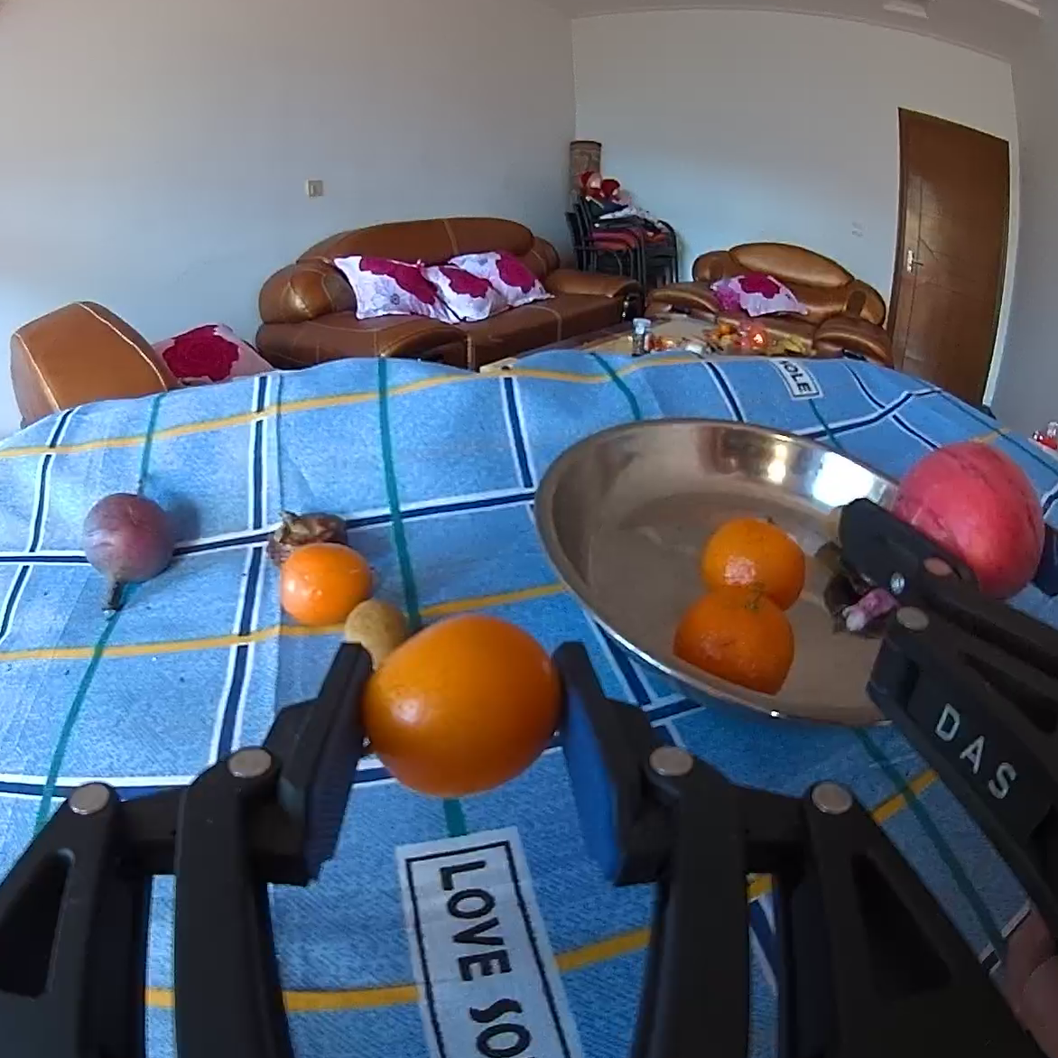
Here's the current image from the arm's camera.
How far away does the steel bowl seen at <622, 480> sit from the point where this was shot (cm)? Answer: 30.1
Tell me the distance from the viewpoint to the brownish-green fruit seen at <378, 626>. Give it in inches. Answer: 8.2
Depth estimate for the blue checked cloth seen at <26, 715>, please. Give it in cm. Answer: 18.0
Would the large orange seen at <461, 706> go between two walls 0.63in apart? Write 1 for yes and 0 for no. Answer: 0
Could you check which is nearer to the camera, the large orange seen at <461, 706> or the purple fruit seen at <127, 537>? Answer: large orange
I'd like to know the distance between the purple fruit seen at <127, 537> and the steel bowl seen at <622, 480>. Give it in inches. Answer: 10.5
